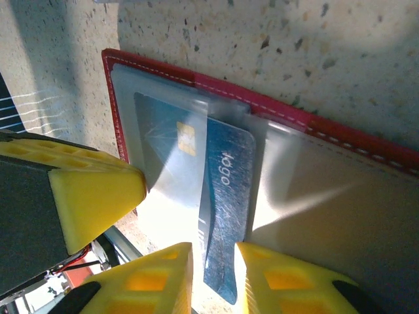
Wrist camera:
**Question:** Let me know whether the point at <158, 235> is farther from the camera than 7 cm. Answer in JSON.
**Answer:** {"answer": true}

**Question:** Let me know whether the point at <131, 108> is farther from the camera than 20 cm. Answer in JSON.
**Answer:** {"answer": false}

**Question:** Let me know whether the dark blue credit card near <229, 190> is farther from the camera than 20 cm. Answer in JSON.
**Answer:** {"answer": false}

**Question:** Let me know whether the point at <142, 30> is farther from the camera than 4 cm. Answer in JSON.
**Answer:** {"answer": true}

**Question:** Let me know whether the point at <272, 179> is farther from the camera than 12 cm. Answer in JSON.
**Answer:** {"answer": false}

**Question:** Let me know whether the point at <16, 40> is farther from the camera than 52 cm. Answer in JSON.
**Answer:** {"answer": false}

